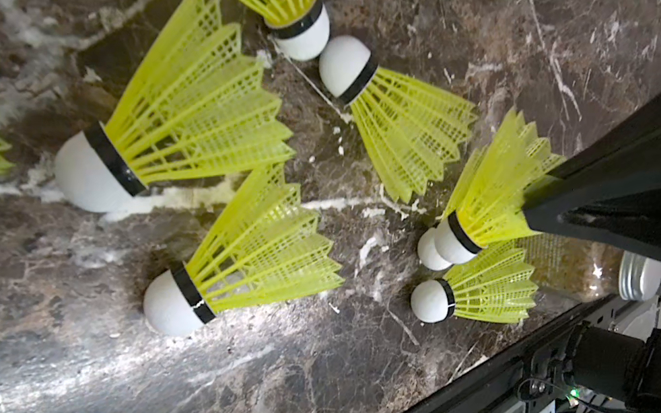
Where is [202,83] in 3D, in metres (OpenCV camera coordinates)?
(-0.042, -0.037, 0.160)

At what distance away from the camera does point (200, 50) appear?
161 mm

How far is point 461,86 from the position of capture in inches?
12.55

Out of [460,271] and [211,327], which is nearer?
[211,327]

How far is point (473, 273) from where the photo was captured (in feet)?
0.97

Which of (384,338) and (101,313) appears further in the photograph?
(384,338)

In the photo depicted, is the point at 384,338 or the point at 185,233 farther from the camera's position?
the point at 384,338

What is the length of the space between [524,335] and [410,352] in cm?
16.7

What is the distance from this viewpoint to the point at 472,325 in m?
0.35

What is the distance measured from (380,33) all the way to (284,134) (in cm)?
12.7

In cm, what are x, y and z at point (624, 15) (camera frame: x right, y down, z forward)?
(30.1, -17.9, 47.0)

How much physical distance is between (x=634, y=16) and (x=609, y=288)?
336mm

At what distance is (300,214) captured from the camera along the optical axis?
18.1cm

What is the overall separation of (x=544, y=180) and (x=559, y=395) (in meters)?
0.36

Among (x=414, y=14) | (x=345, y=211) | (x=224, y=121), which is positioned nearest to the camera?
(x=224, y=121)

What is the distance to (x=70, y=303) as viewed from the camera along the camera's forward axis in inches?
7.12

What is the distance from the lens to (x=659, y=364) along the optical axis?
0.39 m

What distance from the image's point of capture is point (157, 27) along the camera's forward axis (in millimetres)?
197

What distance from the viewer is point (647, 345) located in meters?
0.41

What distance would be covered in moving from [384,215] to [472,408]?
0.20 meters

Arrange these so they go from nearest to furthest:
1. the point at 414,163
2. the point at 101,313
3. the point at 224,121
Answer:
the point at 224,121 < the point at 101,313 < the point at 414,163

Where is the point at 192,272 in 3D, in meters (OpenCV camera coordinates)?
(-0.055, 0.026, 0.187)

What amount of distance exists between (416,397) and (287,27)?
24.7 cm
